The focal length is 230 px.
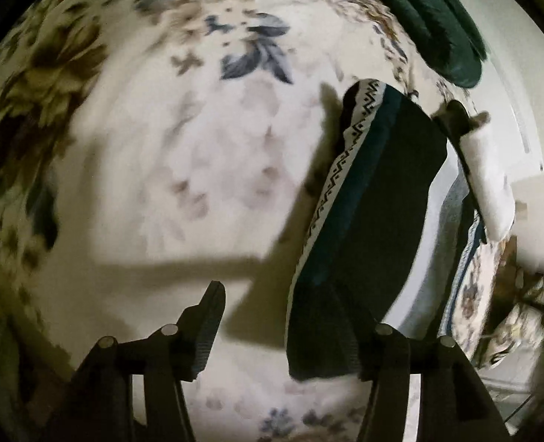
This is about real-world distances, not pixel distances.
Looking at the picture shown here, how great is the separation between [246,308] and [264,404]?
95mm

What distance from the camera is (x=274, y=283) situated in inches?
5.91

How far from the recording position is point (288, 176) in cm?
15.4

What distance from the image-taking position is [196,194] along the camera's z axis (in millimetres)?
127

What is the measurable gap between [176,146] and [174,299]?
9.2cm

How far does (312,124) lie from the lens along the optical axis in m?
0.170

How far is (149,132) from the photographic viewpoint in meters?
0.116

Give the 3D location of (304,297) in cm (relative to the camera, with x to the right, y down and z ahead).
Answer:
(1.8, 4.3, 12.2)

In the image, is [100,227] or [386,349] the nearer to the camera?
[386,349]

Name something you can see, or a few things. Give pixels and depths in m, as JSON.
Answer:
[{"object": "folded garment", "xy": [377, 211], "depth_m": 0.138}, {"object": "floral blanket", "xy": [162, 159], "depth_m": 0.119}]

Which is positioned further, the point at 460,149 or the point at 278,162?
the point at 460,149

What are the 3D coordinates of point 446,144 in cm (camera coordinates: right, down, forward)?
(17.2, -7.6, 16.6)

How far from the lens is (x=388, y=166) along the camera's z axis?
14.3 centimetres

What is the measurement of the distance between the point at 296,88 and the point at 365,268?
0.151m

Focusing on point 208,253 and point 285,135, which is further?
point 285,135

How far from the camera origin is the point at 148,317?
11.6 cm

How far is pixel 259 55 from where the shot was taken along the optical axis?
0.154 meters

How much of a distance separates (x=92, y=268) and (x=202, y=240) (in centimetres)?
7.4
